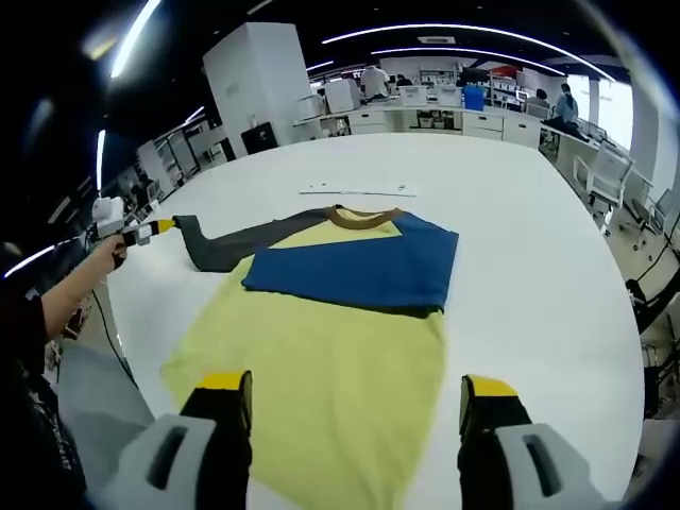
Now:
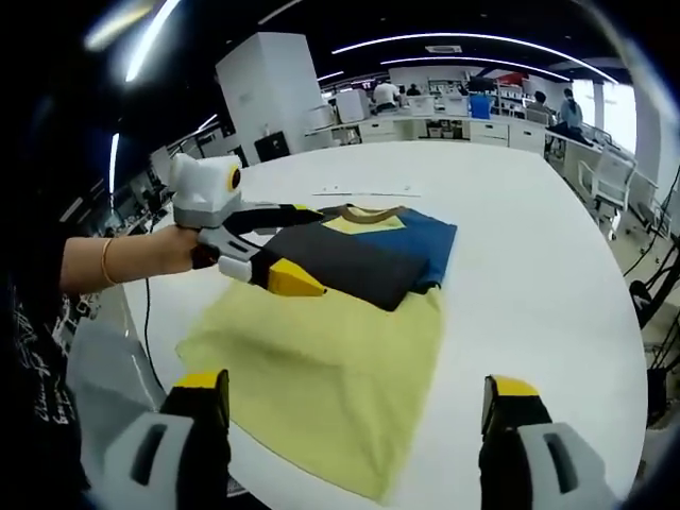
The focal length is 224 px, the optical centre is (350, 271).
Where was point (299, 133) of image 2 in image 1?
[286, 123]
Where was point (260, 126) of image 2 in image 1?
[247, 118]
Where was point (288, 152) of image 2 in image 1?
[275, 143]
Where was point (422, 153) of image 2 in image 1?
[415, 147]
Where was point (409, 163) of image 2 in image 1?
[402, 157]
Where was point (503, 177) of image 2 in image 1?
[502, 176]
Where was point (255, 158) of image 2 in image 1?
[242, 150]
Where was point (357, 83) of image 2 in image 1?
[347, 73]
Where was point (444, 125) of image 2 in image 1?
[435, 116]
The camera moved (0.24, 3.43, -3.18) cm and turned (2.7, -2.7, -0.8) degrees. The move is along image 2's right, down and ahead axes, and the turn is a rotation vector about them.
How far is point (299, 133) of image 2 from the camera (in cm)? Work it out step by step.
In image 1: (286, 123)
Lens distortion: too large to triangulate
Estimated depth ≈ 249.5 cm
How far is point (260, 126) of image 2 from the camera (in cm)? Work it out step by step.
In image 1: (247, 118)
Lens distortion: too large to triangulate
Estimated depth ≈ 239.7 cm
